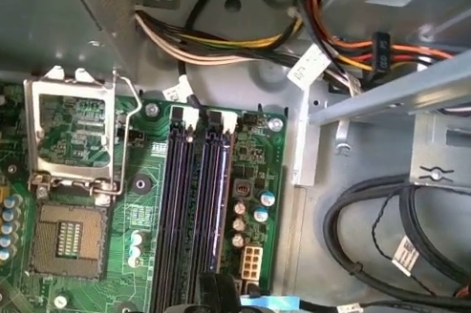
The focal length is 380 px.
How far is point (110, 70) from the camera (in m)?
0.188
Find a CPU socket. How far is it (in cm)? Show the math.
Location: (70, 236)
Edges: (34, 237), (104, 244)
Size in the image = √((104 - 34)² + (244 - 237)²) = 70 px
Actual size ≈ 4.0 cm
Depth = focal length · actual size / size in the image = 380 · 4.0 / 70 = 21.7 cm
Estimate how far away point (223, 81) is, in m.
0.228
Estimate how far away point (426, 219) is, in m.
0.232
